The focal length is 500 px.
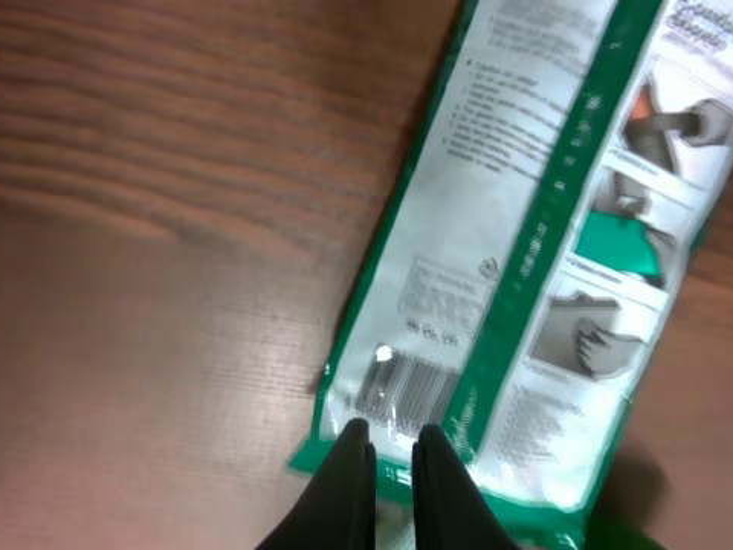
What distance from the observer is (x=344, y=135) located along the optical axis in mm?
211

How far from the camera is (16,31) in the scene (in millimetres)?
201

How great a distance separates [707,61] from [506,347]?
14.3 cm

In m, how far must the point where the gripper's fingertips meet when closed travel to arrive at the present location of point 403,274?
0.109

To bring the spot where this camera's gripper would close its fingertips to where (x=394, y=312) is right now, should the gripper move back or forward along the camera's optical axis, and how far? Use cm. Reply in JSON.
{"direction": "forward", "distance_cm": 10.4}

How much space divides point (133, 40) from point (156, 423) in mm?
169

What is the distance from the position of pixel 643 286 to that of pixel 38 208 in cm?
26.1

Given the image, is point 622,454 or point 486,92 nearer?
point 486,92

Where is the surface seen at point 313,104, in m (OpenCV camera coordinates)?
(-0.022, -0.071, 0.208)

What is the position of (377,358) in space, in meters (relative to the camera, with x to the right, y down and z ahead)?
(0.005, 0.034, 0.201)

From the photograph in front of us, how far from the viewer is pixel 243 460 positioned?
247 mm

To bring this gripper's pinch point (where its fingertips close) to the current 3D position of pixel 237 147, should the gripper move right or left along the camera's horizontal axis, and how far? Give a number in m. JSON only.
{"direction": "left", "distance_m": 0.059}

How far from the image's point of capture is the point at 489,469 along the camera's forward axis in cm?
21.0

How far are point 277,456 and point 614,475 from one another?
17.6 cm

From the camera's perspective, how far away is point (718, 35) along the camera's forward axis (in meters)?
0.191

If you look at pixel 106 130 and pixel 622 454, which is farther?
pixel 622 454

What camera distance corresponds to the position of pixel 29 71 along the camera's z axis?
0.204 metres

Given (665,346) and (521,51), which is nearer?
(521,51)

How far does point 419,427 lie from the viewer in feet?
0.674

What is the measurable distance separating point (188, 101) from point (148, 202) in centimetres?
4.6

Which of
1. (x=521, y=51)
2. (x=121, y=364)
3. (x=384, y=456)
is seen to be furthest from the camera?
(x=121, y=364)

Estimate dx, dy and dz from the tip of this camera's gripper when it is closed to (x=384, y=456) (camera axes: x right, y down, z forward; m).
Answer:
(0.002, 0.042, 0.114)

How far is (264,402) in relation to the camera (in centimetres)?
24.0

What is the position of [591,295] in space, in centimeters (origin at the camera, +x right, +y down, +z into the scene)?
(9.6, 0.9, 20.5)

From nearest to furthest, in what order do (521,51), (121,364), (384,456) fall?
(521,51) < (384,456) < (121,364)

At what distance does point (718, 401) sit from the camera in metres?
0.244
